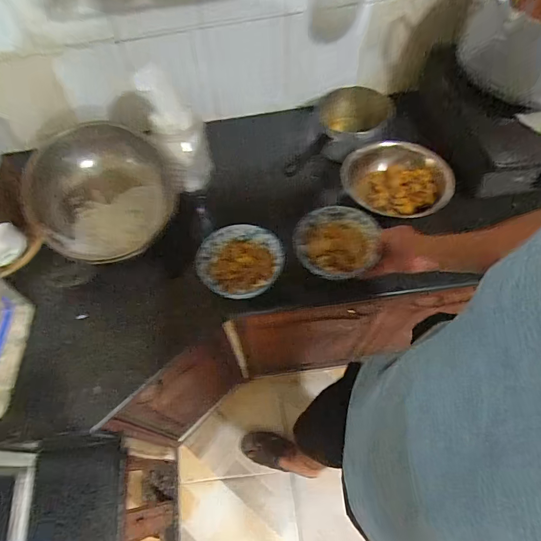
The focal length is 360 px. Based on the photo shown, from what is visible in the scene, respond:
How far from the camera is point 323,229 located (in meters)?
0.780

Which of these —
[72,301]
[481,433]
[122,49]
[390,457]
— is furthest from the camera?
[122,49]

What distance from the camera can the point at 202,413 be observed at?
1.223 meters

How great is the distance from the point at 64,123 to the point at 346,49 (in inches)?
33.82

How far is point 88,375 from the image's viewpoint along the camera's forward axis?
2.261 ft

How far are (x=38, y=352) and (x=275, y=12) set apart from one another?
94.9 centimetres

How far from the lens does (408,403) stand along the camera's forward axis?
0.325m

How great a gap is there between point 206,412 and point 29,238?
808 mm

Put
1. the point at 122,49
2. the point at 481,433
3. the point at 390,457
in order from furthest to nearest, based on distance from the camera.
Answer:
the point at 122,49, the point at 390,457, the point at 481,433

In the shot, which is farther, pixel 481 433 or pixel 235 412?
pixel 235 412

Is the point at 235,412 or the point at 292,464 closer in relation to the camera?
the point at 292,464

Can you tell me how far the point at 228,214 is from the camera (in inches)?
38.68

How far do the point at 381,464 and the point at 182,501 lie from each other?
104.7 centimetres

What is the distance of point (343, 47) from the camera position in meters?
1.079

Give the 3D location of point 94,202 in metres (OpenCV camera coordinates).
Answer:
(-0.428, -0.161, 0.840)

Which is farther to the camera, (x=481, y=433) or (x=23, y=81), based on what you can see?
(x=23, y=81)

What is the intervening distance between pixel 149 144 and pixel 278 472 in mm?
1048

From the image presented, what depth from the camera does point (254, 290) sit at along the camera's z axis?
0.710 meters

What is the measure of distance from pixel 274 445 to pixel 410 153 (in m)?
0.951

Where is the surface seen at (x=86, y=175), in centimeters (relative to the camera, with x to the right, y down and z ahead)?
(-44.8, -22.7, 84.6)

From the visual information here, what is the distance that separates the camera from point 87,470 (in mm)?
714

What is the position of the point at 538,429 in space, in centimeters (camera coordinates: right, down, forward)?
(13.7, 8.3, 19.0)

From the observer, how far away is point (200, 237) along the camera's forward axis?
0.958 meters
